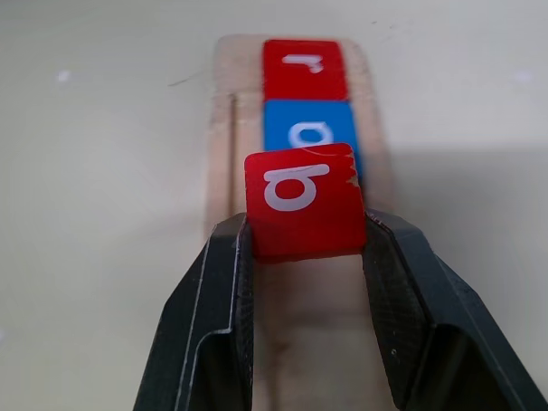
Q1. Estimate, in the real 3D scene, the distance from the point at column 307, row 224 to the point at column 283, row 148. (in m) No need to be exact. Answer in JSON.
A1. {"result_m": 0.04}

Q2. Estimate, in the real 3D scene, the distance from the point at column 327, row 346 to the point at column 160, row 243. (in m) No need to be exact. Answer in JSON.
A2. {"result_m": 0.06}

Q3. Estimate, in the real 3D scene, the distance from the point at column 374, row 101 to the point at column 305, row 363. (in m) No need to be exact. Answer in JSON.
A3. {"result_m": 0.10}

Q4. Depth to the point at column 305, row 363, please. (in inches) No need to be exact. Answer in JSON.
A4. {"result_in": 4}

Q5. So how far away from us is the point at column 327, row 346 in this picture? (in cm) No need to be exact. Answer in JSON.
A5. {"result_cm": 9}

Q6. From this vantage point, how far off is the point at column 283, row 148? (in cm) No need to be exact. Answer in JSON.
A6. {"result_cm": 12}

